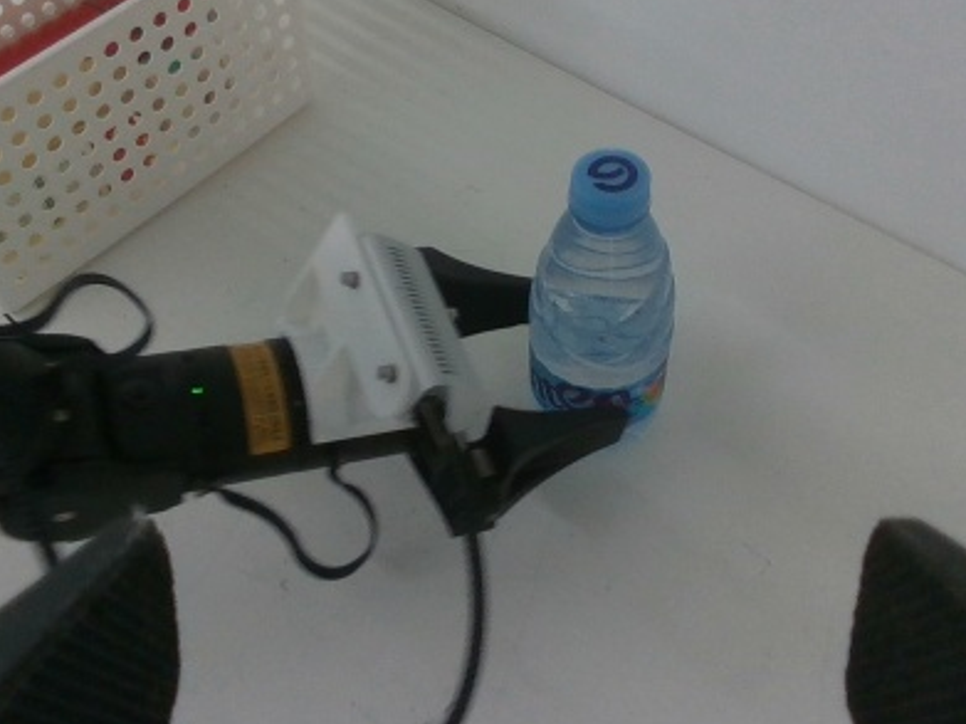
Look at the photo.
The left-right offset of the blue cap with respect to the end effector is 0.054 metres to the right.
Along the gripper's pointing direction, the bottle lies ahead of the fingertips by 0.326 metres.
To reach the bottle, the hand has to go right.
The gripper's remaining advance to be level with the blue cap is 0.324 metres.
